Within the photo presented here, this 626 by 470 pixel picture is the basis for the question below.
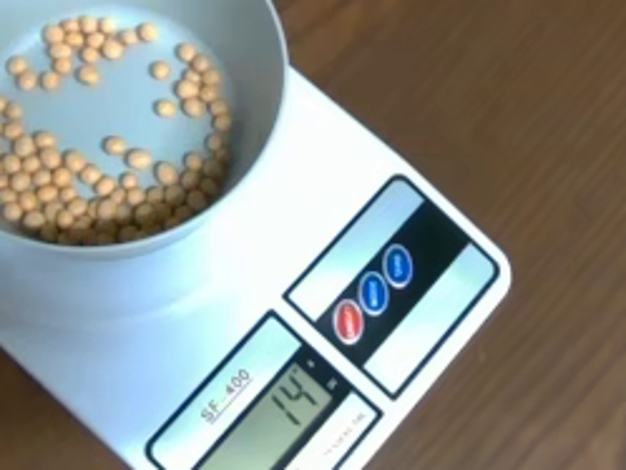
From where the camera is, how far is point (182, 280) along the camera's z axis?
266 millimetres

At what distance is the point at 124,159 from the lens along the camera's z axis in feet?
0.926

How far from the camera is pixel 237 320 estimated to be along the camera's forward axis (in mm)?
289

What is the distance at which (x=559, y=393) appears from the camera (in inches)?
12.59

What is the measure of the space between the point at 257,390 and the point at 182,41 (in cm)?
12.9

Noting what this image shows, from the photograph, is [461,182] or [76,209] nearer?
[76,209]

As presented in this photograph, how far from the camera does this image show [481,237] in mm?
320

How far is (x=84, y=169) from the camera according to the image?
277 mm

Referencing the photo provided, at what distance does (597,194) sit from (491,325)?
0.248 ft

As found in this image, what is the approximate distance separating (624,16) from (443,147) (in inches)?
4.35

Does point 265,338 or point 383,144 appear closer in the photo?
point 265,338

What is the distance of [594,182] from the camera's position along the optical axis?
353 millimetres

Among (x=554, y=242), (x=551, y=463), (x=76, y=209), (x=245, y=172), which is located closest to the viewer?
(x=245, y=172)

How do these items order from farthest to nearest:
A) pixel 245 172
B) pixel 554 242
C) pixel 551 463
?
pixel 554 242
pixel 551 463
pixel 245 172

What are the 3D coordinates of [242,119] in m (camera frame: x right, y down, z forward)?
(-0.025, -0.040, 0.285)

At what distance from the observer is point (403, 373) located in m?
0.298

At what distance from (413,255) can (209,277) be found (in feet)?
0.262

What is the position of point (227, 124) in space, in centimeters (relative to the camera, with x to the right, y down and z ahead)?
(-3.1, -3.9, 29.0)

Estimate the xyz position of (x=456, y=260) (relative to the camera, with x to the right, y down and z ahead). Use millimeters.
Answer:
(53, 10, 314)

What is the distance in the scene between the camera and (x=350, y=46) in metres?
0.359

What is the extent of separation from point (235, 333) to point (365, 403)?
5.3 cm

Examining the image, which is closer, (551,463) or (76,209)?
(76,209)

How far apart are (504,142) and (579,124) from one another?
0.116ft
